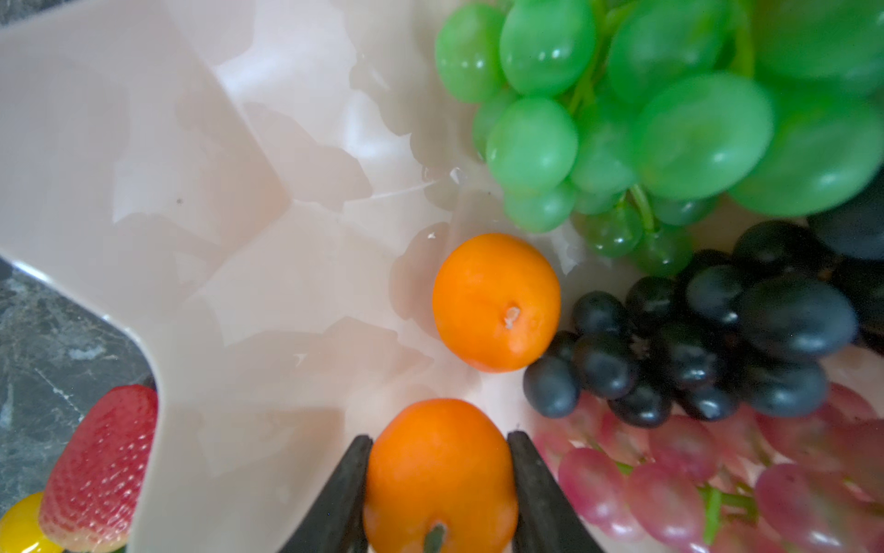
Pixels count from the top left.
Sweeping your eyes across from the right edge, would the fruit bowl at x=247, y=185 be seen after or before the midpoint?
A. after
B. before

A.

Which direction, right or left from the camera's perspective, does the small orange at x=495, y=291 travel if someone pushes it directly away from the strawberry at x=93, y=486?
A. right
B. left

A.

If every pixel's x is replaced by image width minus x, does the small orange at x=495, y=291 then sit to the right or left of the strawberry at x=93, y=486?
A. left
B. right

A.

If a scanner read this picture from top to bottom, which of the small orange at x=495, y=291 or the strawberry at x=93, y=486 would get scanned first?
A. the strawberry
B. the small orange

B.

